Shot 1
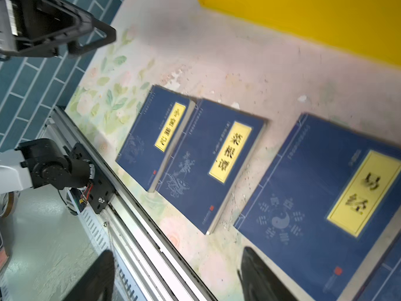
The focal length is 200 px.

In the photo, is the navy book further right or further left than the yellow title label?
Right.

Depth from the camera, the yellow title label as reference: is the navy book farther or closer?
Closer.

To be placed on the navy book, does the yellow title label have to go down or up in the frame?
Down.

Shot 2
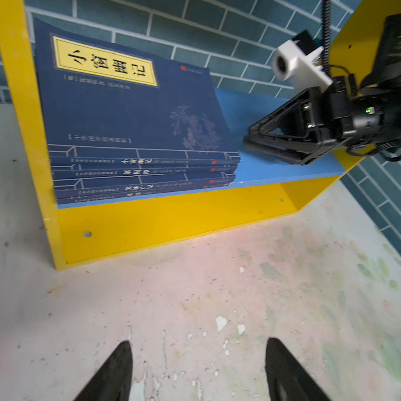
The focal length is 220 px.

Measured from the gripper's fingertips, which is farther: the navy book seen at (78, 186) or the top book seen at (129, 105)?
The top book.

